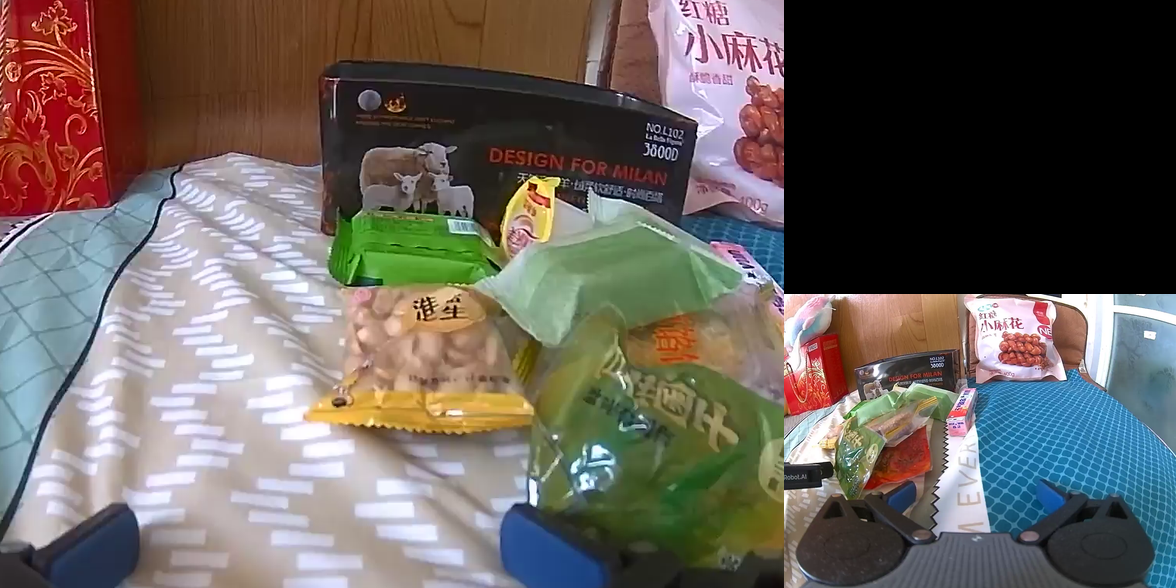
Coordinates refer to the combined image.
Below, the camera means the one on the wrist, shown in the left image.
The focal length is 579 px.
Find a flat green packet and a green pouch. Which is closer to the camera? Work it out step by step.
Flat green packet: at (410, 244), depth ≈ 24.8 cm
Green pouch: at (678, 449), depth ≈ 13.2 cm
Depths: 13.2 < 24.8
Answer: green pouch
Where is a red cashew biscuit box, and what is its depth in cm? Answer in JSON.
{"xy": [4, 85], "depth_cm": 29.8}
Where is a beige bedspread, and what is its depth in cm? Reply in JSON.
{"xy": [205, 387], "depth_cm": 19.8}
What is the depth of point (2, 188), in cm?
34.1
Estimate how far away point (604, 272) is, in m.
0.172
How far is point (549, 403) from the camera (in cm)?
15.4
